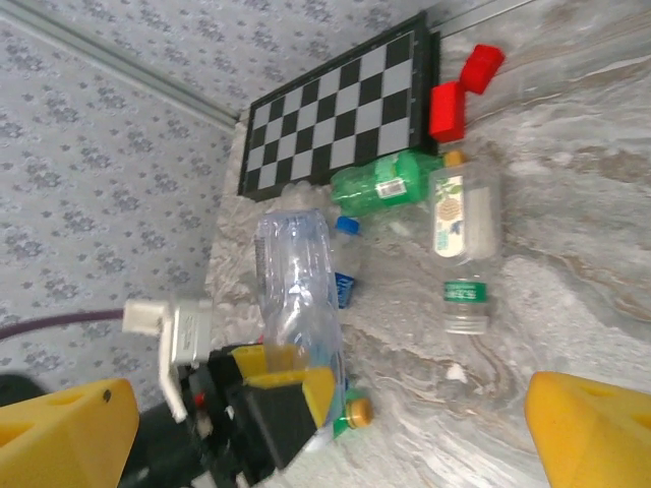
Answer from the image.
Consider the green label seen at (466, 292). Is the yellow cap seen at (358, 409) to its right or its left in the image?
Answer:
left
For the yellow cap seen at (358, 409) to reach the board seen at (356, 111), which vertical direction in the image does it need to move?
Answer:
up
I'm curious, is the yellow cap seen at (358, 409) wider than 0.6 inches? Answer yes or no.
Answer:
Yes
